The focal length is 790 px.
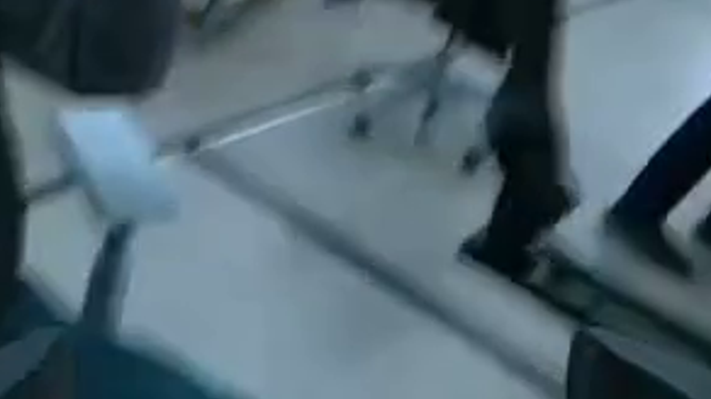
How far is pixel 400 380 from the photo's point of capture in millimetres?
1860

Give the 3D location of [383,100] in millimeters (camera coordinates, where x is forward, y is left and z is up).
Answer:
(3186, -99, 390)

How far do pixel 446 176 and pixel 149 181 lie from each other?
6.707 feet

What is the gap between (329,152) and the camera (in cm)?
280.1

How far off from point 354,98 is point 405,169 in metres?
0.55

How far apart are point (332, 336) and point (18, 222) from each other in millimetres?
1269

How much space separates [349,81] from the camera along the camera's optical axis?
3.36 meters

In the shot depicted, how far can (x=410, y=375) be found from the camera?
1883 mm

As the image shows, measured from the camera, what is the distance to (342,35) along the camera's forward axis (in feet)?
12.49

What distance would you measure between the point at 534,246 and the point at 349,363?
1.21 metres

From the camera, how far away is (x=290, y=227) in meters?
2.33

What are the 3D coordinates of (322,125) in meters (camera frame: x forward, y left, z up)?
(2.966, 0.132, 0.276)

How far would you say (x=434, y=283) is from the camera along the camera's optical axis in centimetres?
223.0

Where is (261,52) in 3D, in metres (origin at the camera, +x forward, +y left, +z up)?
(3.464, 0.421, 0.646)

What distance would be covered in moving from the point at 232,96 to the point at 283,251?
1010 mm

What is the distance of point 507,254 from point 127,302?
137.7 centimetres

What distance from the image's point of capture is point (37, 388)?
8.8 cm

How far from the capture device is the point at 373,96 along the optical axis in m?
3.20
